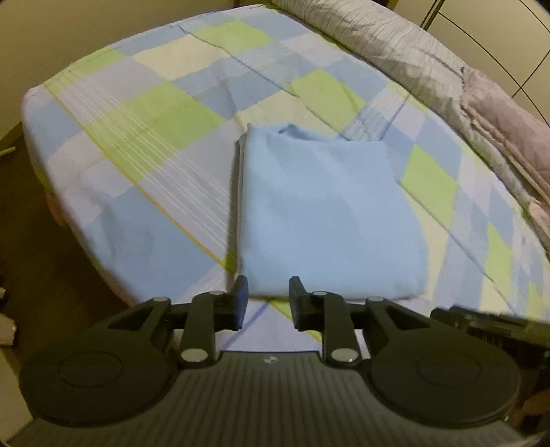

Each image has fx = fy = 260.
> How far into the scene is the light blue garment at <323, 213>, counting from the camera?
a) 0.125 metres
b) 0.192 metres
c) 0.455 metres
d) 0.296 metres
d
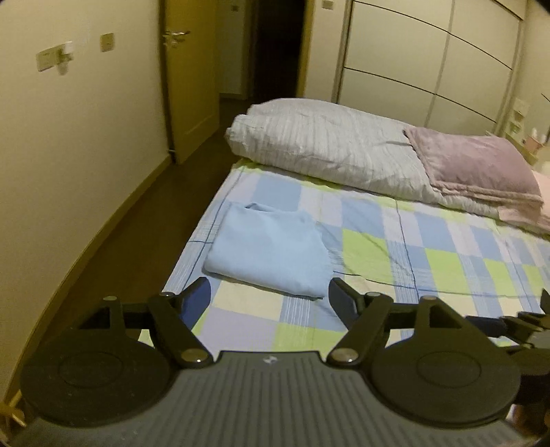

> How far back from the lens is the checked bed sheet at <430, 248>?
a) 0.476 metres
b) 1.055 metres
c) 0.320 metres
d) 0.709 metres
d
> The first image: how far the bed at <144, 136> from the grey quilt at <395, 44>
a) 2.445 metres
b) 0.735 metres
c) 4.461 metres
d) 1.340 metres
b
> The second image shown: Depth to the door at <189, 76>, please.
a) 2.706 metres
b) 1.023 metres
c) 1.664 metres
c
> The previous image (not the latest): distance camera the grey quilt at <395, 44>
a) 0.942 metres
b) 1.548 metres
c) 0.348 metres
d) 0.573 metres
d
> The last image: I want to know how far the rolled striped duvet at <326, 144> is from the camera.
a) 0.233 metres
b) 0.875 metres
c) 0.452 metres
b
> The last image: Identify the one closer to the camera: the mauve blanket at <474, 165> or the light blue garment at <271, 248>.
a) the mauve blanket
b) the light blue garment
b
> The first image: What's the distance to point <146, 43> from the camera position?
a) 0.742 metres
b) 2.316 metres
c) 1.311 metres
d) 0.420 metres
d
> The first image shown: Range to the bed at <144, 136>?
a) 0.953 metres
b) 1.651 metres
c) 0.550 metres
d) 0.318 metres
d
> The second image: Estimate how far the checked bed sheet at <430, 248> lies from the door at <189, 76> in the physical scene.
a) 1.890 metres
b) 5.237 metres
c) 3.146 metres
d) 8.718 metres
a
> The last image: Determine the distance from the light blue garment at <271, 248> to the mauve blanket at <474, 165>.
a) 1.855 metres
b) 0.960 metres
b
